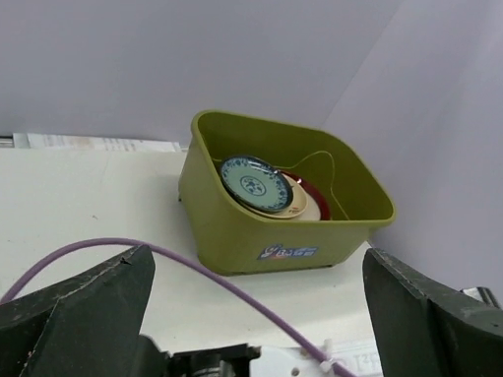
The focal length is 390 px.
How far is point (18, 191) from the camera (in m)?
0.596
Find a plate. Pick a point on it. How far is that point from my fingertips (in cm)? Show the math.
Where the fingertips would meet: pixel (256, 256), depth ≈ 14.9 cm
Plate: pixel (254, 183), depth ≈ 72.8 cm
Forward = object depth - fingertip depth = 72.8 - 14.9 = 57.9 cm
Right of the fingertips ≈ -2.4 cm
Down from the fingertips ≈ -7.1 cm
Straight-line distance = √(forward² + right² + down²) = √(57.9² + (-2.4)² + (-7.1)²) = 58.4 cm
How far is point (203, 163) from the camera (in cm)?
60.1
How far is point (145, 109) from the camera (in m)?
0.786
